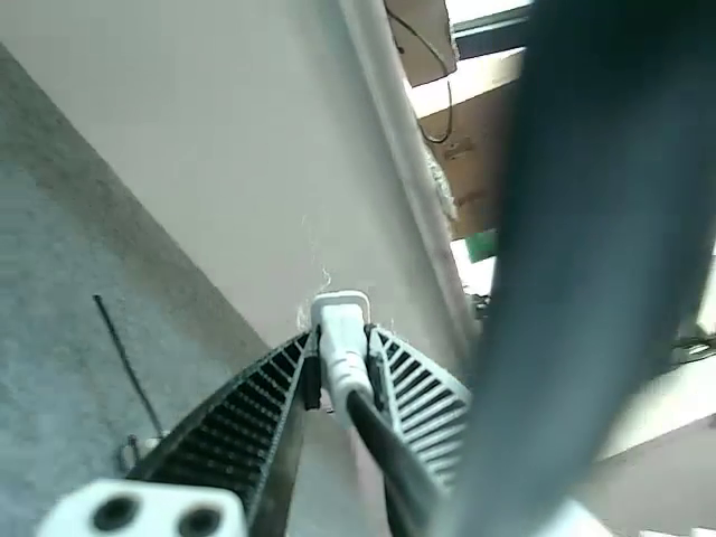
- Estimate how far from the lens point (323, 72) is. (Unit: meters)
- 0.447 meters
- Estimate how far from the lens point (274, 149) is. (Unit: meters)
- 0.480 meters
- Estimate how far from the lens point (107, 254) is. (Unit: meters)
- 0.412 meters
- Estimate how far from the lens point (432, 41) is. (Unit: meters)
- 0.514 meters
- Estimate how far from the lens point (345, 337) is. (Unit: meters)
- 0.123 meters
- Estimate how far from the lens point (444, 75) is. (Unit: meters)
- 0.540 meters
